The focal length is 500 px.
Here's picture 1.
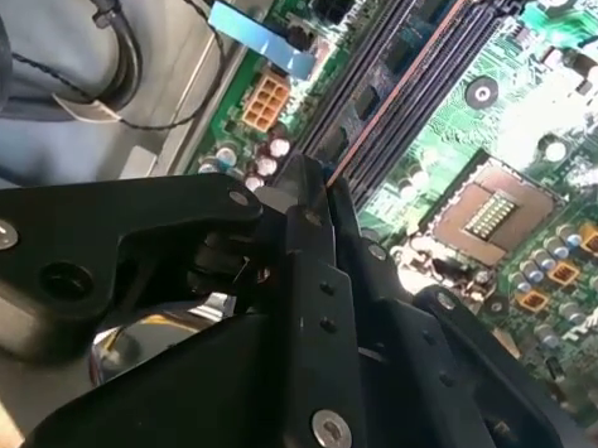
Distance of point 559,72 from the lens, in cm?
17.5

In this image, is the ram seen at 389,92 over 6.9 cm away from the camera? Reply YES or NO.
YES

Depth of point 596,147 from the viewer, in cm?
19.1

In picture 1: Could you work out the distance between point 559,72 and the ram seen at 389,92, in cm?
6.2

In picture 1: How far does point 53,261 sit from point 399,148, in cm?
13.9

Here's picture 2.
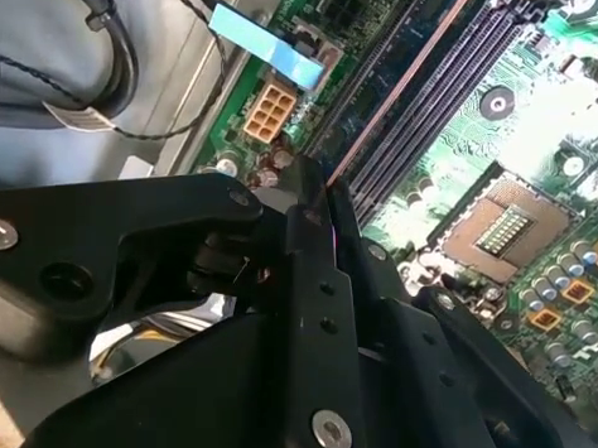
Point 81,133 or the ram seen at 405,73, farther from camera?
point 81,133

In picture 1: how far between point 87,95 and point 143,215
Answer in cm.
12.5

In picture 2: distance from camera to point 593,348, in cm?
23.5

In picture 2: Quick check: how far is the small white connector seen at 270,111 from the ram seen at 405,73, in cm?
4.4

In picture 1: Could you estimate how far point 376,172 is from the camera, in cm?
19.0

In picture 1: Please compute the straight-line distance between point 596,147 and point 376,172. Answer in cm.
8.6

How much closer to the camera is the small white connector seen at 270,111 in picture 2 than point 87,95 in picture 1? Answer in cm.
3.1

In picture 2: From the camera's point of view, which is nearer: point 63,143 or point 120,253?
point 120,253

